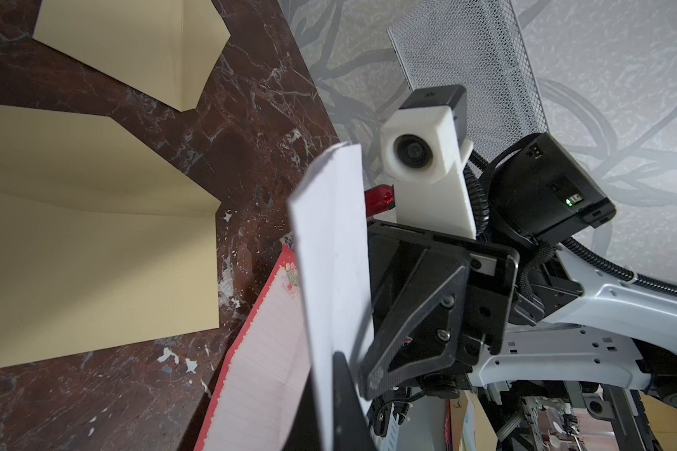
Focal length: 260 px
Q: Compute the depth of the paper at pixel x=151, y=35 in camera coordinates. Report lengths in centimetres. A rough figure will do. Format: JSON
A: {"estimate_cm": 29}
Q: In gripper terms, how much left/right and up/down until the tool tip points at the paper at pixel x=151, y=35 (centimetres)? A rough figure will do. Format: JSON Positive means right and up.
A: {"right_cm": -20, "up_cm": 13}
